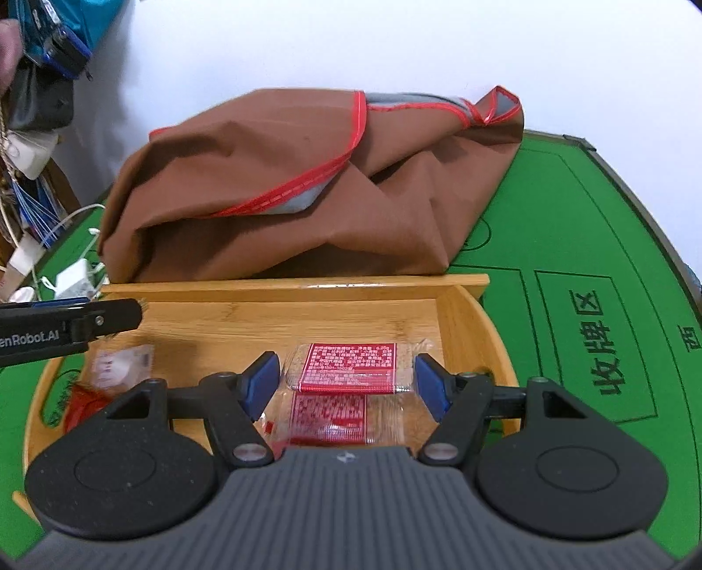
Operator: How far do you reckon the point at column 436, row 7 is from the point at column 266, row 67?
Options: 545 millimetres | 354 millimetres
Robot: 354 millimetres
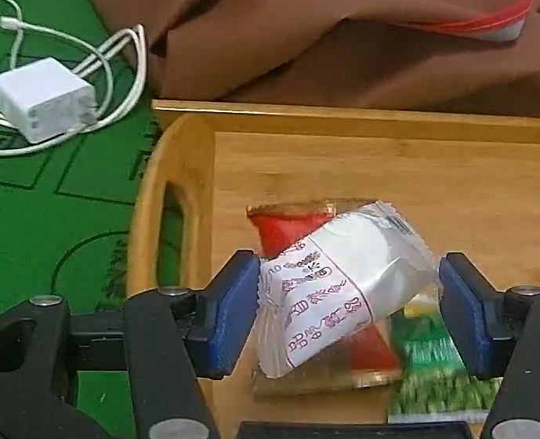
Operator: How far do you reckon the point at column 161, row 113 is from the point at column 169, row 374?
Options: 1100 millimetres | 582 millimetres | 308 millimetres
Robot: 308 millimetres
